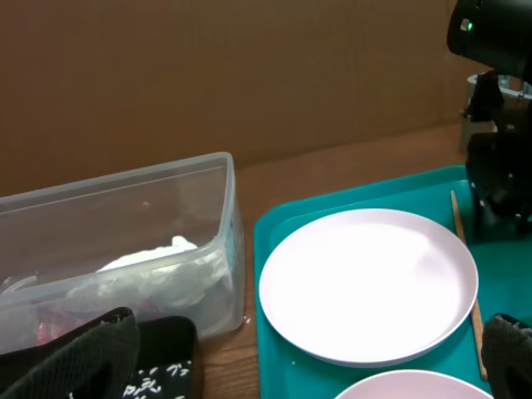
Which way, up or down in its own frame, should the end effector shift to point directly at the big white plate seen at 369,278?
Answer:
down
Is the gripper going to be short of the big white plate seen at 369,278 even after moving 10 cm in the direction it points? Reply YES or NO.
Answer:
YES
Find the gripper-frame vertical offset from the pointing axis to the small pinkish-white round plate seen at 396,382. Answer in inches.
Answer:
down: 4.2 in
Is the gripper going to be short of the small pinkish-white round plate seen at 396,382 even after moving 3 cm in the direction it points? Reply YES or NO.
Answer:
YES
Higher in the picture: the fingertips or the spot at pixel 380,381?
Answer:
the fingertips
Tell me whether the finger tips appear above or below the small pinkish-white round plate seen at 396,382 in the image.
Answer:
above
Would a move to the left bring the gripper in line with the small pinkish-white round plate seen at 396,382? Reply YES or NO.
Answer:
NO
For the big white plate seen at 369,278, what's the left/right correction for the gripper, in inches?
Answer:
right: 2.1 in
